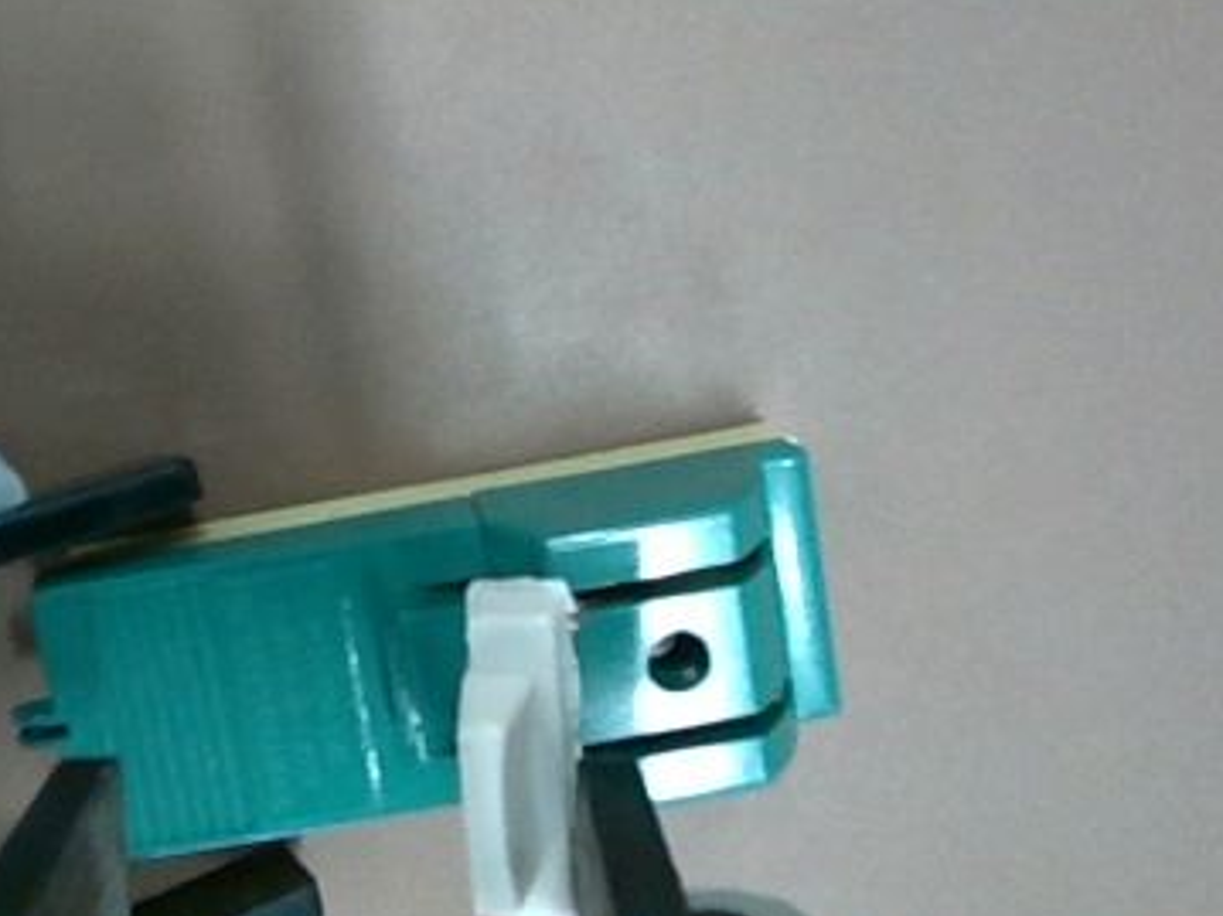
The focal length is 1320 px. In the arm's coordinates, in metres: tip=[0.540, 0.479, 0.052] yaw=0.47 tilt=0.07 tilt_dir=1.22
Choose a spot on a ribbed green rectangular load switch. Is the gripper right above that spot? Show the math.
Ribbed green rectangular load switch: at (267, 662)
Spot straight below the gripper: (338, 748)
Gap right in the image ≈ -0.011 m
Gap up in the image ≈ 0.013 m
Image right, in the arm's axes = (cos(yaw), sin(yaw)) = (cos(0.47), sin(0.47)) = (0.892, 0.453)
Image up, in the arm's axes = (-sin(yaw), cos(yaw)) = (-0.453, 0.892)
Move = gap right × image right + gap up × image up = -0.011 × (0.892, 0.453) + 0.013 × (-0.453, 0.892) = (-0.016, 0.007) m
Target = tip + move = (0.540, 0.479) + (-0.016, 0.007) = (0.524, 0.486) m
Distance to move = √((-0.016)² + 0.007²) = 0.017 m
Lined up (within 0.02 m)? 0.017 < 0.02, so yes
